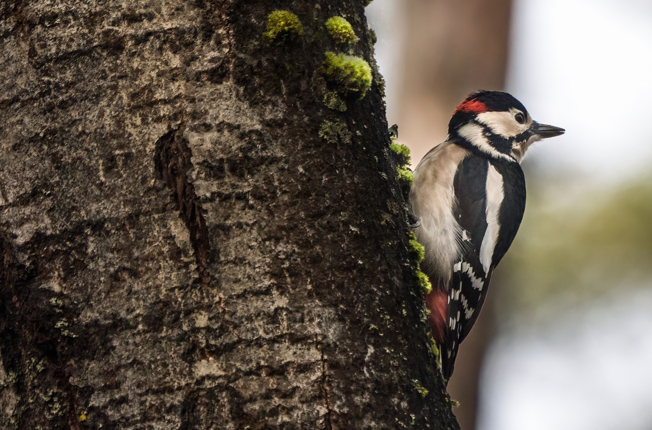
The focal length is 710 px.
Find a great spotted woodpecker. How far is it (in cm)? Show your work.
Location: (470, 208)
Edges: (444, 376), (497, 92)
Size in the image = sqrt((497 - 444)^2 + (376 - 92)^2) = 289 px
Actual size ≈ 19.5 cm
Distance = focal length * actual size / size in the image = 710 * 19.5 / 289 = 47.9 cm
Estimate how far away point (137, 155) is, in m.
0.256
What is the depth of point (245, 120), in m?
0.258
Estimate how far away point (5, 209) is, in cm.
26.2
